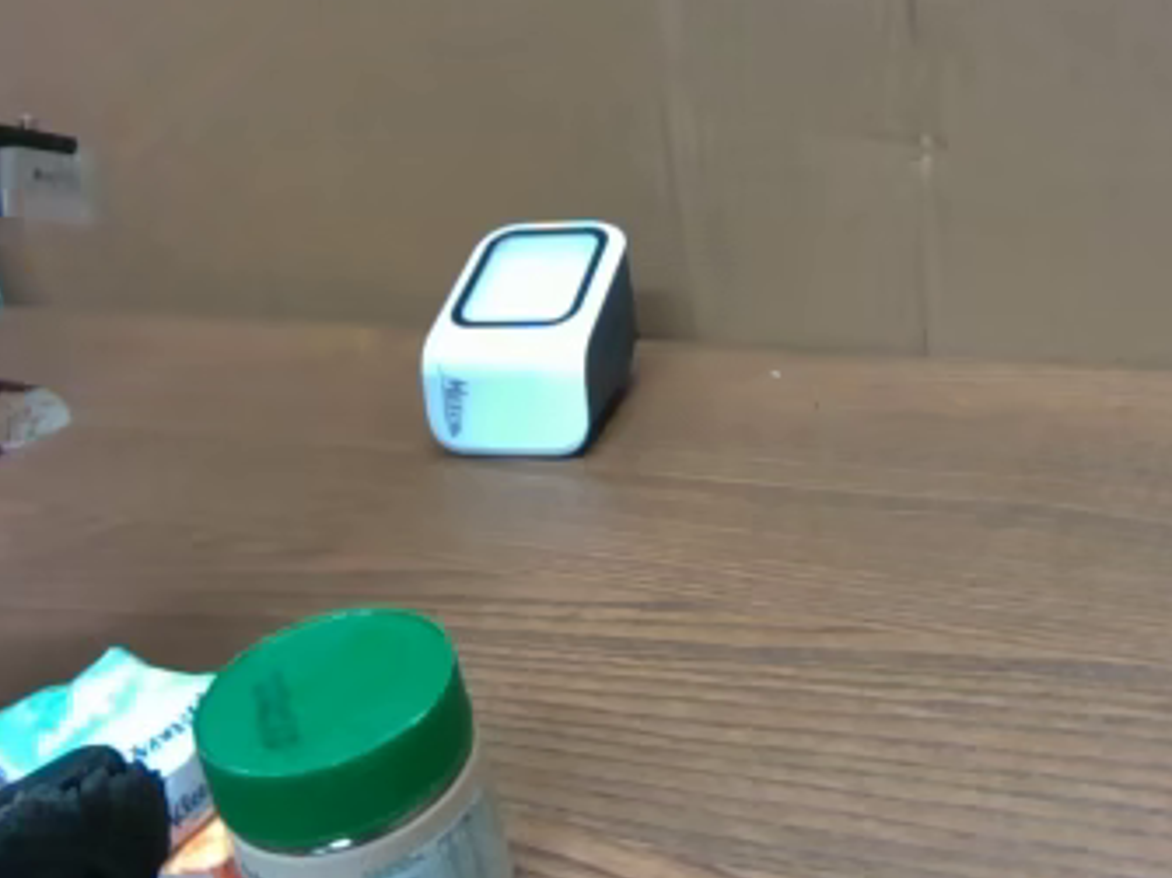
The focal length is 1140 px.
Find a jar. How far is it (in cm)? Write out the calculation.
Position in the image: (337, 736)
Endpoints: (235, 847), (479, 772)
Size in the image = sqrt((479 - 235)^2 + (847 - 772)^2) = 255 px
Physical size ≈ 5.8 cm
Depth = focal length * physical size / size in the image = 1140 * 5.8 / 255 = 25.9 cm
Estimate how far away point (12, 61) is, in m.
0.865
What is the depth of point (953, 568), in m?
0.455
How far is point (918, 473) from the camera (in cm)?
52.6
